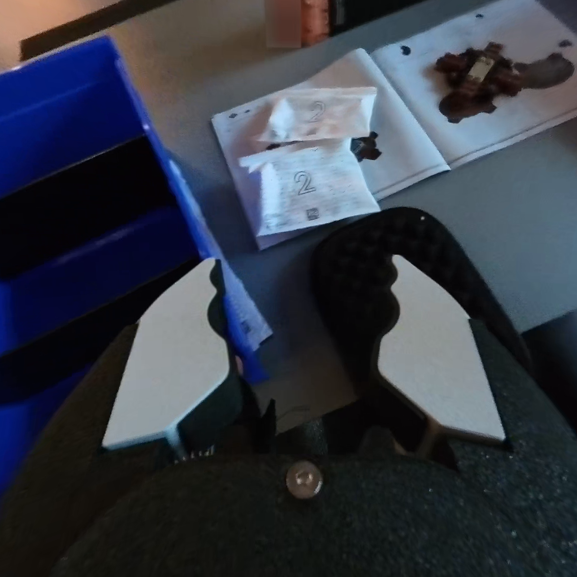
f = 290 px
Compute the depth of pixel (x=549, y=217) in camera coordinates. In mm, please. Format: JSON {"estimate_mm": 234}
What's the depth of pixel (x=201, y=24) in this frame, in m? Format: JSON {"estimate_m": 0.376}
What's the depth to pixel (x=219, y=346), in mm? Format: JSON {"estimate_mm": 82}
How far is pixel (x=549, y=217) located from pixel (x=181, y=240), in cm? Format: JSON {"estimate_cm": 33.0}
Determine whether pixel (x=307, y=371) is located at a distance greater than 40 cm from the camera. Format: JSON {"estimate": false}
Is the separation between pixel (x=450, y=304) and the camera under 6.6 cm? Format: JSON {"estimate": false}
